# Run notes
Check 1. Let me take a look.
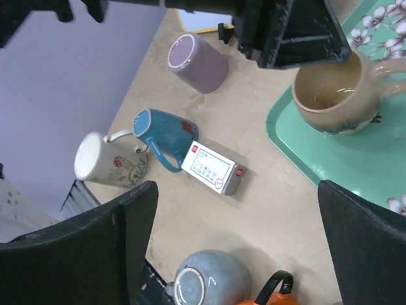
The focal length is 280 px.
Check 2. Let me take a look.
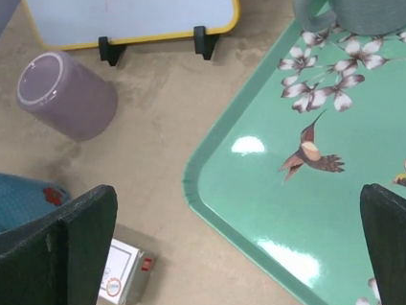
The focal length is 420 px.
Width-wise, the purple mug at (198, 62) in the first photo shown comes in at 8.3 centimetres.
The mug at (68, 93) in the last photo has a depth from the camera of 47.4 centimetres.
